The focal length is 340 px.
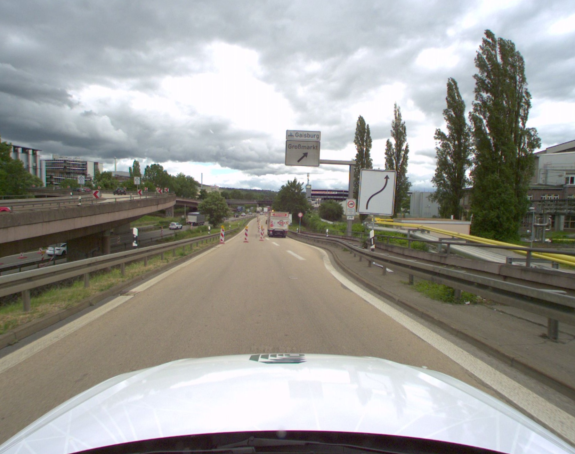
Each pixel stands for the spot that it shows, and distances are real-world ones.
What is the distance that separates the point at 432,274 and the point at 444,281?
1.79 ft

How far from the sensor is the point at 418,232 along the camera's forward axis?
42.0 m

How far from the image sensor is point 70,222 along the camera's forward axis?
18.0 m

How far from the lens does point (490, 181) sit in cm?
5526

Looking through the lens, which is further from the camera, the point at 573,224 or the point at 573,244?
the point at 573,224

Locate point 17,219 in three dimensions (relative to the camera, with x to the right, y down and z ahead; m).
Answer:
(-11.99, -0.35, 14.38)

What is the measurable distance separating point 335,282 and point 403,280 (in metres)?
1.76

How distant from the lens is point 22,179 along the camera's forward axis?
203 feet

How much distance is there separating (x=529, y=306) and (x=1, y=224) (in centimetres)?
1765

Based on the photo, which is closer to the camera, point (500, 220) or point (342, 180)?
point (342, 180)

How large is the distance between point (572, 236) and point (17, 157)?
114 meters

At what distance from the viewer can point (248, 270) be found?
11.7 meters

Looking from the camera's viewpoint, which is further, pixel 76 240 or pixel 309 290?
pixel 76 240

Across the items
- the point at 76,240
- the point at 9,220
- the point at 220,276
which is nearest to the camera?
the point at 220,276

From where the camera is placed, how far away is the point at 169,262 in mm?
13026

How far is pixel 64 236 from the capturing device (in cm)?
2359

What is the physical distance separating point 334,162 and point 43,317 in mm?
24333

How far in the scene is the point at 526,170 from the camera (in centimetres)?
5892

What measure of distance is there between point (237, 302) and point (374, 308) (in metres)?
2.67

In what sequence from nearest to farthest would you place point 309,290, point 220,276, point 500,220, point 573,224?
point 309,290 → point 220,276 → point 500,220 → point 573,224

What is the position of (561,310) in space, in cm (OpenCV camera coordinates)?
(302, 91, 388)

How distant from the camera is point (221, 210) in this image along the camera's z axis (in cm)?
6784

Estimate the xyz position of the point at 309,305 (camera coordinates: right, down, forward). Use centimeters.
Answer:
(41, 151, 657)
